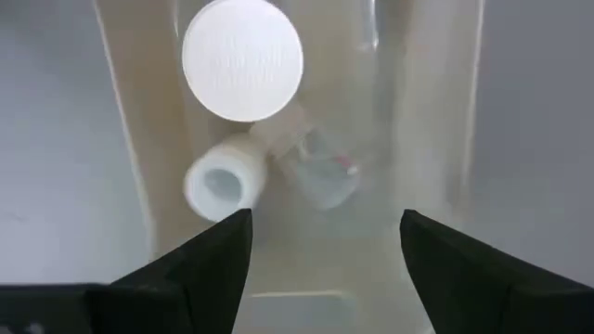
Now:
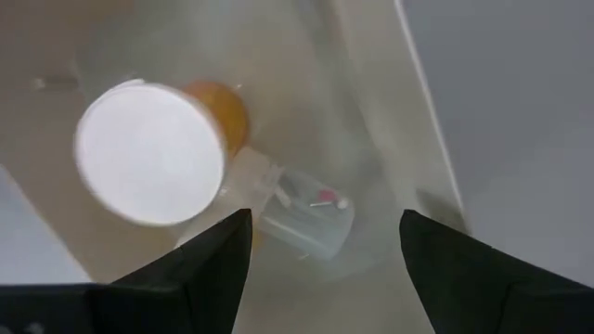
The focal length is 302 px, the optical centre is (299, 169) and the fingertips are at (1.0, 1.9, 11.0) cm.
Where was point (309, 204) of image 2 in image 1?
[323, 163]
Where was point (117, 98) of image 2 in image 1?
[231, 3]
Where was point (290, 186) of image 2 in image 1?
[313, 143]
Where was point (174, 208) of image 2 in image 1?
[242, 109]
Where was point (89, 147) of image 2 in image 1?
[194, 42]
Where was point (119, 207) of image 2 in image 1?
[197, 96]
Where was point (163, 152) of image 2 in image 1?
[253, 59]
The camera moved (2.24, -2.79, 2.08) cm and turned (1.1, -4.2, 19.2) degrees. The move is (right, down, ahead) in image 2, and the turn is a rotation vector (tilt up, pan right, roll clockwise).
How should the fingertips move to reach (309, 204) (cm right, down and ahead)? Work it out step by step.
Match in image 1: (323, 163)
Lens distortion: small
Corrected for the turn = (323, 163) rotated by (-1.1, 4.2, -19.2) degrees = (343, 157)
Parallax in y = 157 - 204 = -47 px
Pixels from centre = 157 - 169 = -12 px
Depth = (focal length * move down - pixels from centre * move ahead) / parallax = (302 * (-2.79) - (-12) * 2.08) / (-47) = (-842.58 - (-24.96)) / (-47) = -817.62 / (-47) = 17.4 cm
Right of the camera = (x - centre x) * depth / focal length = (309 - 299) * 17.4 / 302 = 0.6 cm
Down from the camera = (y - centre y) * depth / focal length = (204 - 169) * 17.4 / 302 = 2.0 cm
From the fingertips = (right, down, depth) - fingertips = (0.6, 2.0, 17.4) - (1.0, 1.9, 11.0) = (-0.4, 0.1, 6.4) cm
Is that point where the fingertips would close? no
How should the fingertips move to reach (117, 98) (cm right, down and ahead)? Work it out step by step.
Match in image 1: (231, 3)
Lens distortion: small
Corrected for the turn = (231, 3) rotated by (-1.1, 4.2, -19.2) degrees = (206, 40)
Parallax in x = 206 - 117 = 89 px
Pixels from centre = 206 - 299 = -93 px
Depth = (focal length * move right - pixels from centre * move ahead) / parallax = (302 * 2.24 - (-93) * 2.08) / 89 = (676.48 - (-193.44)) / 89 = 869.92 / 89 = 9.8 cm
Right of the camera = (x - centre x) * depth / focal length = (117 - 299) * 9.8 / 302 = -5.9 cm
Down from the camera = (y - centre y) * depth / focal length = (98 - 169) * 9.8 / 302 = -2.3 cm
From the fingertips = (right, down, depth) - fingertips = (-5.9, -2.3, 9.8) - (1.0, 1.9, 11.0) = (-6.9, -4.2, -1.2) cm
Is that point where the fingertips would close? no
